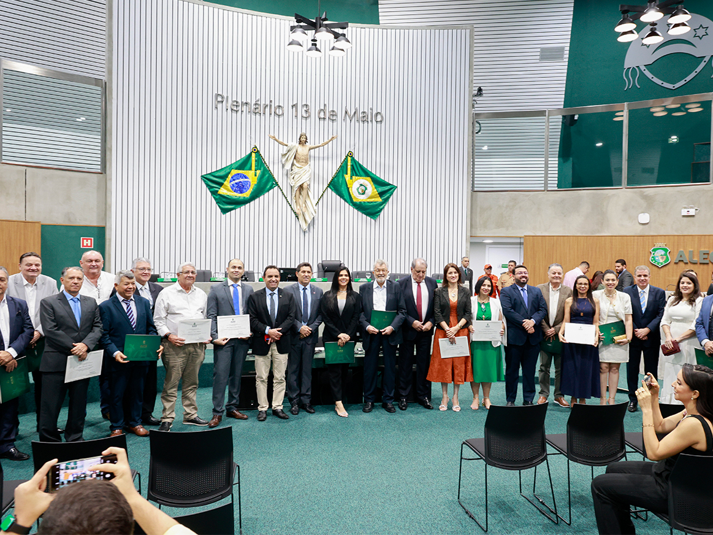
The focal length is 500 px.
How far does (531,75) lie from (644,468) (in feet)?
36.6

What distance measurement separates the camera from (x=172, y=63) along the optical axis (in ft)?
31.9

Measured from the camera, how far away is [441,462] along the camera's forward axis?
416 cm

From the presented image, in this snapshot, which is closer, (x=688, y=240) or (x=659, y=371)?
(x=659, y=371)

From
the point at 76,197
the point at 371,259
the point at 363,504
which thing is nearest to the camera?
the point at 363,504

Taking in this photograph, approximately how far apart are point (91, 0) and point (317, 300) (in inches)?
336

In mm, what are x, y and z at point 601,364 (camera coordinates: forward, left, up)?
(5567, -2744, -1090)

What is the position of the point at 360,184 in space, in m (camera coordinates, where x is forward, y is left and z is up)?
(10.81, -0.08, 1.80)

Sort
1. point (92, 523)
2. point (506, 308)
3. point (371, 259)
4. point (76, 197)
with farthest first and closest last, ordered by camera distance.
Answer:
1. point (371, 259)
2. point (76, 197)
3. point (506, 308)
4. point (92, 523)

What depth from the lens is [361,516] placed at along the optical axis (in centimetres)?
321

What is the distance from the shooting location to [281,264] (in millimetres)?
10534

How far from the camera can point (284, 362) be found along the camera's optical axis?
5392 mm

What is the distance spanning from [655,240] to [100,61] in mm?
11878

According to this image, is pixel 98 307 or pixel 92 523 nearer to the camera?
pixel 92 523

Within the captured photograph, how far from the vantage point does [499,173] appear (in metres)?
11.4

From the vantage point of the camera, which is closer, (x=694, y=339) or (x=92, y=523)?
(x=92, y=523)

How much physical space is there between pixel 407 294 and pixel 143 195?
6.27 meters

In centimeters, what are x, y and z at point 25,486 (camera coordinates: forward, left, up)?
(151, 100, -66)

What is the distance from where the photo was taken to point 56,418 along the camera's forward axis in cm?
416

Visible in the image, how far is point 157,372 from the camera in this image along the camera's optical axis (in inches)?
261

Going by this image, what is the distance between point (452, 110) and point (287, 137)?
12.1ft

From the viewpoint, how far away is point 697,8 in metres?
11.0

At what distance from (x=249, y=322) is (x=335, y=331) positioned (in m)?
0.93
